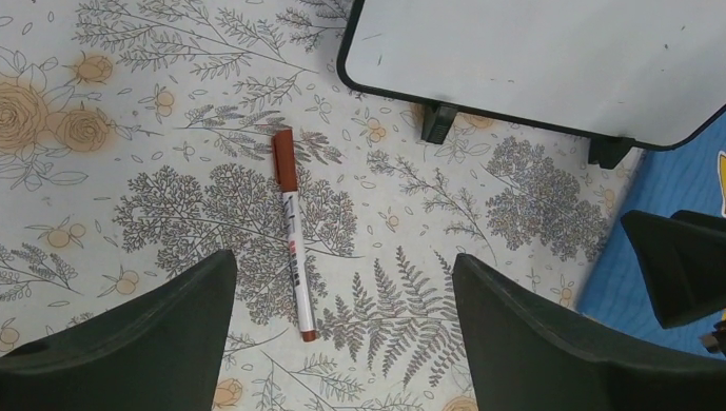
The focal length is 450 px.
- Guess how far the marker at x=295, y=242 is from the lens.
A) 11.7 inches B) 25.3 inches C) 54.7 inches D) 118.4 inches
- A) 11.7 inches
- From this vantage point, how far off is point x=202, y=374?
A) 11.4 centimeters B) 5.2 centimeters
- A) 11.4 centimeters
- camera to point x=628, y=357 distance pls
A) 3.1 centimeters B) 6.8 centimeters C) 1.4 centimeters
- B) 6.8 centimeters
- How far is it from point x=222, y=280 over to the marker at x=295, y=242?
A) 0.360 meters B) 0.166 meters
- B) 0.166 meters
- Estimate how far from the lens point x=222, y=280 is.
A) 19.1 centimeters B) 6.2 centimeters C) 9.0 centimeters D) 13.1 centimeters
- D) 13.1 centimeters
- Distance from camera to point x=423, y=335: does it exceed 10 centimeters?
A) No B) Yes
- B) Yes
